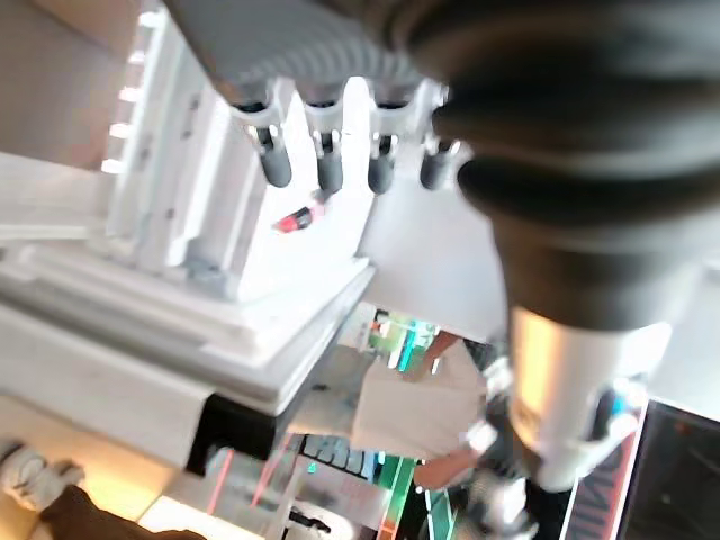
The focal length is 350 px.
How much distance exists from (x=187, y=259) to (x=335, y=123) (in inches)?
7.56

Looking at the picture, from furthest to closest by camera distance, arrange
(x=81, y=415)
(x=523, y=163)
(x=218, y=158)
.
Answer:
(x=218, y=158) → (x=81, y=415) → (x=523, y=163)

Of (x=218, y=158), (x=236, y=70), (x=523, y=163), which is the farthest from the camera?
(x=218, y=158)

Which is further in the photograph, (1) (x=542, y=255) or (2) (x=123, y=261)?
(2) (x=123, y=261)

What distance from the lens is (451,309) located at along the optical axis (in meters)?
0.780

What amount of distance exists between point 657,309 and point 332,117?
0.135 m

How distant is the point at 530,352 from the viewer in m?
0.088

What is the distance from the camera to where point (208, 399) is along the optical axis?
20.0cm

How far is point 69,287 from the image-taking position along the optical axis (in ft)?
0.812

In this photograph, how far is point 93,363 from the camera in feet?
0.691

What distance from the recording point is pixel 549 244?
2.51 inches

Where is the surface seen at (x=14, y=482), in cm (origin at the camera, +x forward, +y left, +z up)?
(91.8, 93.9, -50.8)

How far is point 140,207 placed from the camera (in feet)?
0.914

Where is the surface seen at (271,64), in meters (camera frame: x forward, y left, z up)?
(0.083, 0.023, 0.053)

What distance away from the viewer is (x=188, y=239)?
0.934ft

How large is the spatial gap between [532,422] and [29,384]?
10.89 inches

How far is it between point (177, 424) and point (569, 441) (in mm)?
196

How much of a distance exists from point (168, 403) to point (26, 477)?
119.3cm

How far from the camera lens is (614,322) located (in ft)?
0.225

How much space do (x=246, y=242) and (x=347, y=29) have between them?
229mm

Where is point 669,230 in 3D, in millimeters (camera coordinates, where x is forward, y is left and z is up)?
(54, -46, 9)

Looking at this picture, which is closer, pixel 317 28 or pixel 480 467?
pixel 317 28
